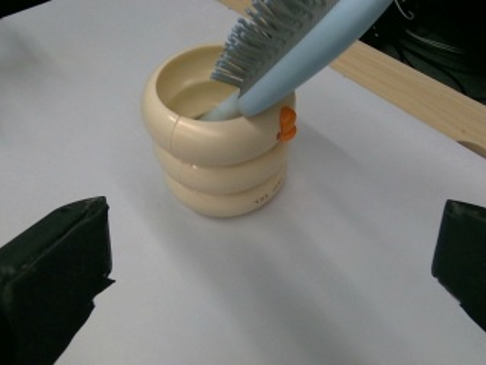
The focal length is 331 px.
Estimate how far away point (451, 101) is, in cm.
36.3
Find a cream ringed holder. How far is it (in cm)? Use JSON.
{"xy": [221, 133], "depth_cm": 19.0}
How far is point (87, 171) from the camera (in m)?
0.299
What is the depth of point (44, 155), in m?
0.311
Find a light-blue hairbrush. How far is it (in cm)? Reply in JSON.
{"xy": [297, 50], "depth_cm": 12.8}
